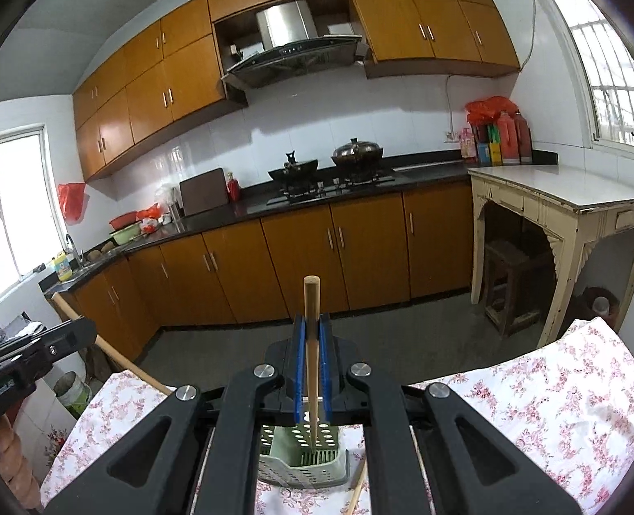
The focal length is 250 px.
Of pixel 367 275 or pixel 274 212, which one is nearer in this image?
pixel 274 212

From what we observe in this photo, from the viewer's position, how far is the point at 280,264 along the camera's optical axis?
1.43m

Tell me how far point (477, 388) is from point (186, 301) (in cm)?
175.3

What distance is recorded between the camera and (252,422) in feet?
0.19

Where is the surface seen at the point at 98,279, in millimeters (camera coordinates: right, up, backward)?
(-1449, -143, -1208)

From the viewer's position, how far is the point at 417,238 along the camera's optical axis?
130.1 centimetres

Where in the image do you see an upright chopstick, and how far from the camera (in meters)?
[312,319], 0.118 meters

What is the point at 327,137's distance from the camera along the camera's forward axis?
1.64 meters

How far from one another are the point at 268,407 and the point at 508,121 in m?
1.86

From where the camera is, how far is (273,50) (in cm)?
102.7

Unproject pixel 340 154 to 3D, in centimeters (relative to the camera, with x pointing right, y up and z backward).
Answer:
(13.7, 59.5, -137.5)

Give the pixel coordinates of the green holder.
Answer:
(313, 459)

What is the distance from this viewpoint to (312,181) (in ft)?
4.88

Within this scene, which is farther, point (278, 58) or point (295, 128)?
point (295, 128)

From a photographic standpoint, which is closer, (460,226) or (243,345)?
(460,226)

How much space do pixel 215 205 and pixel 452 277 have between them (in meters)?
1.74

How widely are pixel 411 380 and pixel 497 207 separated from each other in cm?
101.4

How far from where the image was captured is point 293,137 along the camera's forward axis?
5.427 ft

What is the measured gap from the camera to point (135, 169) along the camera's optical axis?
182.1cm
